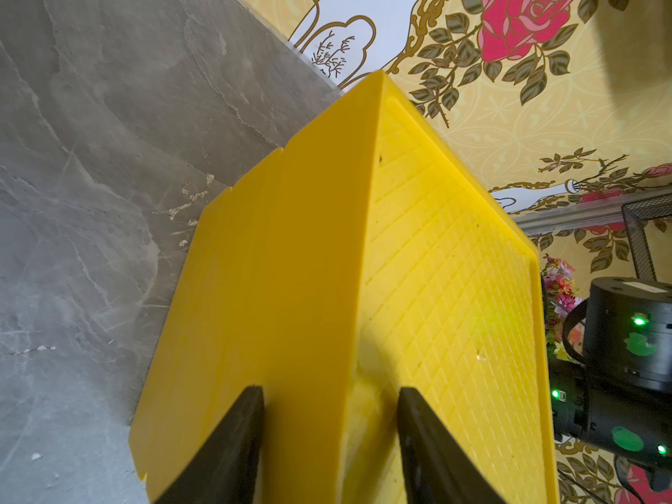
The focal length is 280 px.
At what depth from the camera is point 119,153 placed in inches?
8.93

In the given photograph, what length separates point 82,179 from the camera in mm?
209

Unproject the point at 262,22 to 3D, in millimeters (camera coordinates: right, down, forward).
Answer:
(-93, -272, 345)

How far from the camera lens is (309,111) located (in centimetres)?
38.0

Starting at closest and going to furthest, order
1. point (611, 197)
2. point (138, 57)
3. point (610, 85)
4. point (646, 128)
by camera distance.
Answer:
point (138, 57)
point (610, 85)
point (646, 128)
point (611, 197)

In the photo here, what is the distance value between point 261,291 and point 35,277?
0.607 feet

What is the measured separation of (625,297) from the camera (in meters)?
0.198

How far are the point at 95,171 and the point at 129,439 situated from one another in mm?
196

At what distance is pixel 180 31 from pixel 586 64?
0.504 m

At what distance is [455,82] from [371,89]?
1.308 feet

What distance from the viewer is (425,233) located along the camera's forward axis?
129 mm

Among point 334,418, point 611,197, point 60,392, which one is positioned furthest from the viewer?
point 611,197

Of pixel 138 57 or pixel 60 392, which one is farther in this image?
pixel 138 57

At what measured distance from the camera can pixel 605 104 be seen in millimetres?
434

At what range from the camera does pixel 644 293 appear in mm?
199

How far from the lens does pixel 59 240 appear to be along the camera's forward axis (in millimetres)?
196

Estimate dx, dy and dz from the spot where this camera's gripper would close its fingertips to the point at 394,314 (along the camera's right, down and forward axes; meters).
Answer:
(0.025, -0.027, 0.009)

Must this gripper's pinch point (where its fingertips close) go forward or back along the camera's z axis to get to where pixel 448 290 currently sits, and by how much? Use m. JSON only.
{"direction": "forward", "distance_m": 0.038}

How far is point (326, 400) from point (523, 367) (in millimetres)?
158

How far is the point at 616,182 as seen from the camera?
59.6 centimetres

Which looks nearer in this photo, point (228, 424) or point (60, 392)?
point (228, 424)

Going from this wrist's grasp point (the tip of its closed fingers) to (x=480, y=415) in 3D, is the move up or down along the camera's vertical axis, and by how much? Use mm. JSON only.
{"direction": "down", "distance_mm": 23}

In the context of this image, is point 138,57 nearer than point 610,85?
Yes

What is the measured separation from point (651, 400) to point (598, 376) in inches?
1.09

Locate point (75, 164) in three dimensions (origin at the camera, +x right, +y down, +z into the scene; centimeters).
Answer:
(-20.2, -6.3, 20.7)

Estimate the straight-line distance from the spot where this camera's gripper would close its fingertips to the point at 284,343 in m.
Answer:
0.023

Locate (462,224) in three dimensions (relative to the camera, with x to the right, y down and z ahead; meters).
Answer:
(0.068, -0.014, 0.155)
